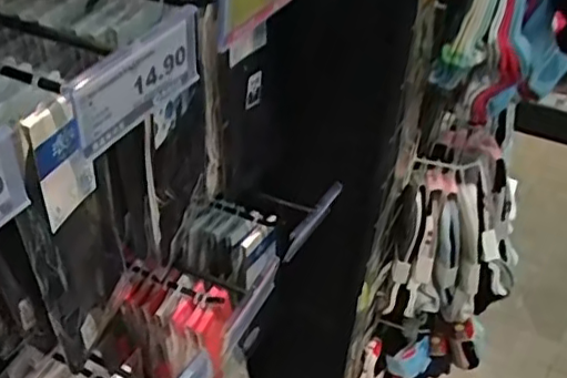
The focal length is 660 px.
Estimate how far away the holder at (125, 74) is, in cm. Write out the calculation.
Endpoints: (193, 7), (87, 157)
Actual span: about 9.9 cm
Apparent span = sqrt((193 - 87)^2 + (157 - 7)^2) = 184 px
Distance from the camera = focal length * actual span / apparent span = 660 * 9.9 / 184 = 35.5 cm
